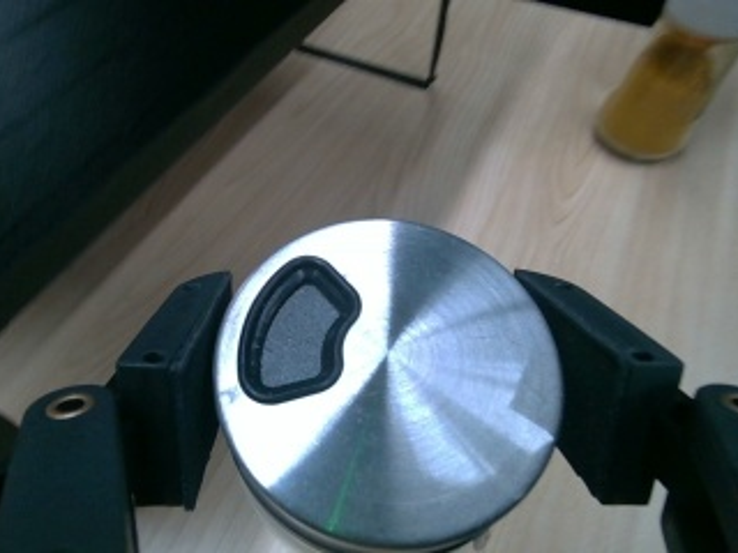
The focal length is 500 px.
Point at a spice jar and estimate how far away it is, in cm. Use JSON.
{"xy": [653, 109], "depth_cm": 43.9}
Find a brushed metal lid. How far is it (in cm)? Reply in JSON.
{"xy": [390, 385], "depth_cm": 7.7}
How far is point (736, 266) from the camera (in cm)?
41.3
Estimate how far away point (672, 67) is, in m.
0.415
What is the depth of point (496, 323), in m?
0.083
